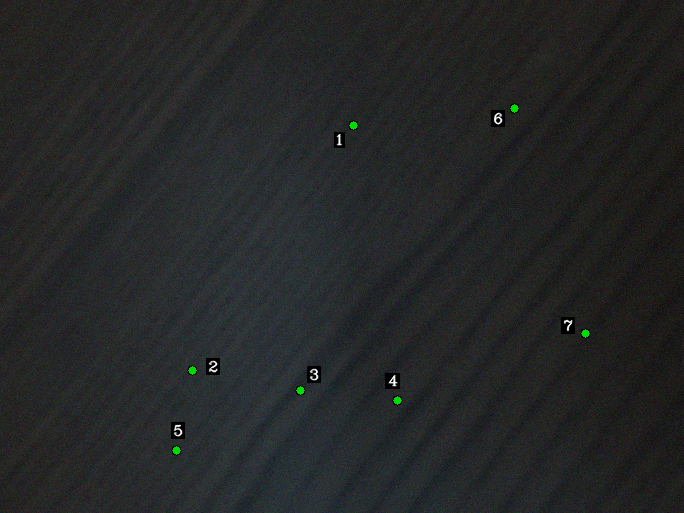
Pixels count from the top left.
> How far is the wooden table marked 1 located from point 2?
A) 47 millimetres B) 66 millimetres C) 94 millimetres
C)
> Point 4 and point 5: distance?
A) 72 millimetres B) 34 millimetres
A)
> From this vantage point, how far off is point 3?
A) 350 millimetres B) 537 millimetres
A)
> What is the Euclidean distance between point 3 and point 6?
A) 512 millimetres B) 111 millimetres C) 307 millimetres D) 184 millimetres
B)
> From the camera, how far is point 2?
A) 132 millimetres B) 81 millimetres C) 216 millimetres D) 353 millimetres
D)
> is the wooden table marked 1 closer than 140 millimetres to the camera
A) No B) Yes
A)
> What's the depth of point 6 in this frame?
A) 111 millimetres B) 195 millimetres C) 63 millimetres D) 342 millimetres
D)
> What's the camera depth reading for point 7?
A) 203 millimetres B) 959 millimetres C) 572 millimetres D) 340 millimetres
D)
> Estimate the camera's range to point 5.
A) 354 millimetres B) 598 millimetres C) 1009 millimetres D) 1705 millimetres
A)
